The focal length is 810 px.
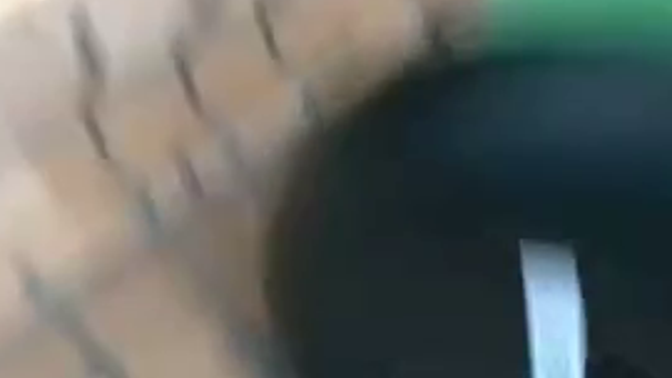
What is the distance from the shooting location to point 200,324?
0.29 metres

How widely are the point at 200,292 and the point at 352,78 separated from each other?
104 millimetres

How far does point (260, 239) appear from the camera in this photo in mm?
306

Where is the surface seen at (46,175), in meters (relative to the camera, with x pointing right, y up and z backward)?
(-0.100, 0.004, -0.290)

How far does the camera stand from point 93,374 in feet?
0.93

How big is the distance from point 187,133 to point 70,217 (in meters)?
0.05

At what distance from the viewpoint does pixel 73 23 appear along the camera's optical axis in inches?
11.89

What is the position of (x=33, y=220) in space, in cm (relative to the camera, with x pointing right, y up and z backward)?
(-10.3, -1.1, -28.7)

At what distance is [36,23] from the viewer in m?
0.30

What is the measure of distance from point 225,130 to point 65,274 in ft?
0.25

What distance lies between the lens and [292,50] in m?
0.32

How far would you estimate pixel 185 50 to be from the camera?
1.019ft

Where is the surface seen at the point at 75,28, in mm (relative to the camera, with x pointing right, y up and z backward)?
(-92, 57, -302)

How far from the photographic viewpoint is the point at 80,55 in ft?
0.98

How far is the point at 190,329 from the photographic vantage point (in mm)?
293
